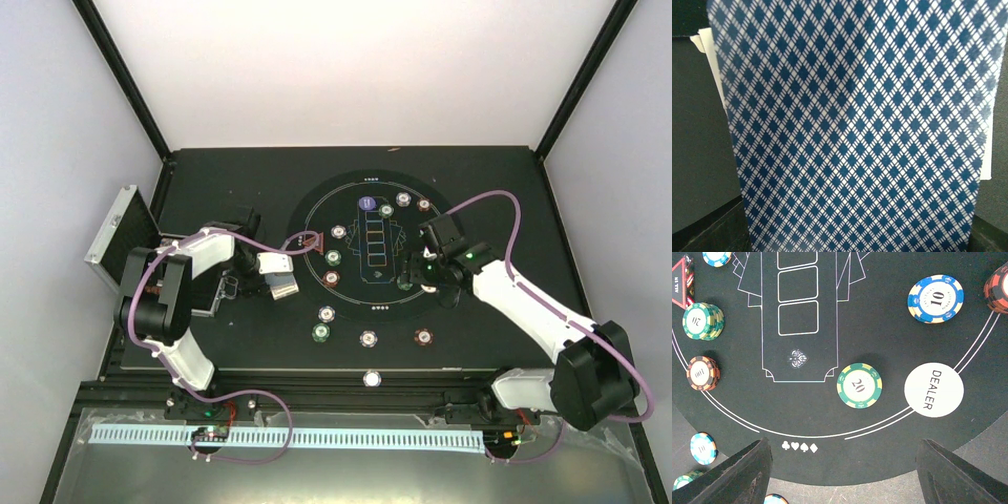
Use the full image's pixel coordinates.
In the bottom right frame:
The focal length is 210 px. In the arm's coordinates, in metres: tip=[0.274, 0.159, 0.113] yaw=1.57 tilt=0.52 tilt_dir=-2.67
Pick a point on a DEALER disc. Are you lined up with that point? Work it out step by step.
DEALER disc: at (933, 390)
Going straight down, the gripper lands at: (870, 413)
Offset right in the image ≈ 0.055 m
Offset up in the image ≈ 0.023 m
Image right, in the arm's axes = (cos(yaw), sin(yaw)) = (cos(1.57), sin(1.57)) = (0.001, 1.000)
Image up, in the arm's axes = (-sin(yaw), cos(yaw)) = (-1.000, 0.001)
Move = offset right × image right + offset up × image up = 0.055 × (0.001, 1.000) + 0.023 × (-1.000, 0.001) = (-0.023, 0.055) m
New position = tip + move = (0.274, 0.159) + (-0.023, 0.055) = (0.251, 0.214) m
Distance to move = √((-0.023)² + 0.055²) = 0.060 m
Lined up (within 0.02 m)? 0.060 ≥ 0.02, so no
